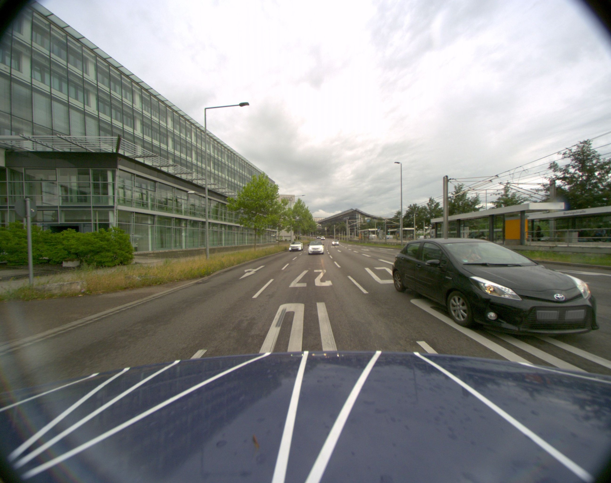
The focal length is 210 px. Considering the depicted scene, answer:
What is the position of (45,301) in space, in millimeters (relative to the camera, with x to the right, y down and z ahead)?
(-7589, 1658, 6244)

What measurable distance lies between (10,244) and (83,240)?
314cm

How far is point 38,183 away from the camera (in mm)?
18239

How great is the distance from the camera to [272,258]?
21.2 m

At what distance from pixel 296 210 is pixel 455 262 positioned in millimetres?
47861

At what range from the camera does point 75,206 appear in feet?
60.6

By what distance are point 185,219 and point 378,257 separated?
23.9m

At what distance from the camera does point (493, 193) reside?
2087 cm

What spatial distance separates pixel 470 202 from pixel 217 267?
200 feet

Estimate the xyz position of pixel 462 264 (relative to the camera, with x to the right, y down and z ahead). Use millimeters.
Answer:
(3782, 492, 5213)

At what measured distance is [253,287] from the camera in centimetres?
826

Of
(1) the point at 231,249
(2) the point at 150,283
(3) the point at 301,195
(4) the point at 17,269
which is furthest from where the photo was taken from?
(3) the point at 301,195

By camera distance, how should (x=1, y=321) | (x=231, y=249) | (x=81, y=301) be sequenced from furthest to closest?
(x=231, y=249), (x=81, y=301), (x=1, y=321)

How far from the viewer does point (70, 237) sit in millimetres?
13456

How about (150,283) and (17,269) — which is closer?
(150,283)

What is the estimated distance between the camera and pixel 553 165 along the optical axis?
31.7m

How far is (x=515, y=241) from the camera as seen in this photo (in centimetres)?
1469

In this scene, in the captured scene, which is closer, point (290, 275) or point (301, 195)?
point (290, 275)

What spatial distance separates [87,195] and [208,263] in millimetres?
17193

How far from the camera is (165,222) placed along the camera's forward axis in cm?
2565

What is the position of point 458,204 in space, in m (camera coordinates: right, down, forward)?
(35.56, -9.13, 50.13)

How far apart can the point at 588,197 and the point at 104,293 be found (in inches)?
1858
